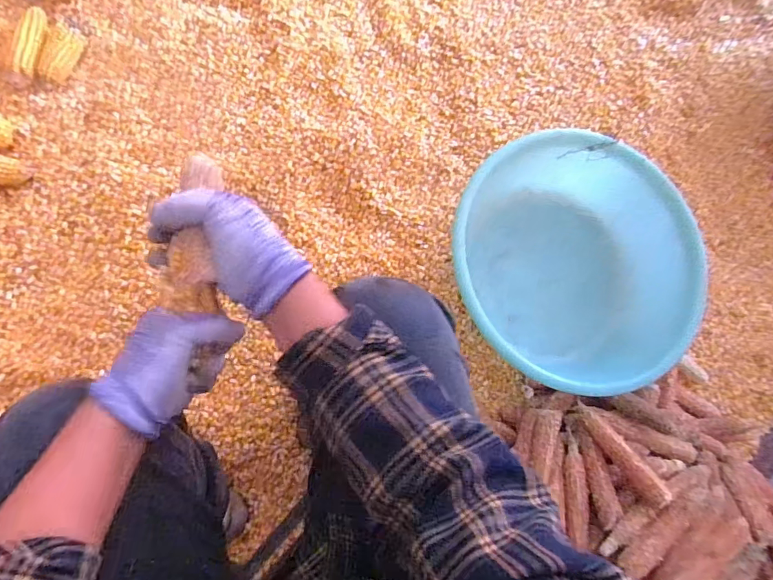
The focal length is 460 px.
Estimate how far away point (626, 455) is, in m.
0.617
